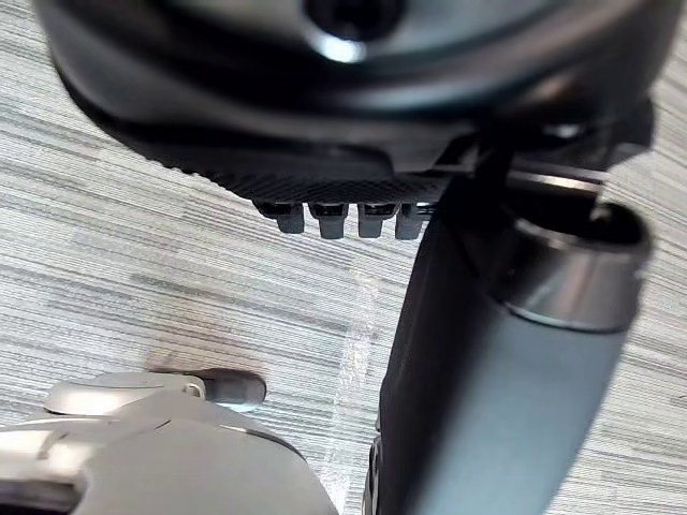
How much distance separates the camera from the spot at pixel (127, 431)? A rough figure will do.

6 inches

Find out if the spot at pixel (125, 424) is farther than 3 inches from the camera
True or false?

true

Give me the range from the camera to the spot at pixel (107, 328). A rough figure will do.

19 inches

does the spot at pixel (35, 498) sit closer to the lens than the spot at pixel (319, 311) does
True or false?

true

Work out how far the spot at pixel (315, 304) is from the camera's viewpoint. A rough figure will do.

22 inches

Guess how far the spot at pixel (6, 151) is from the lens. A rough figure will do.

18 inches

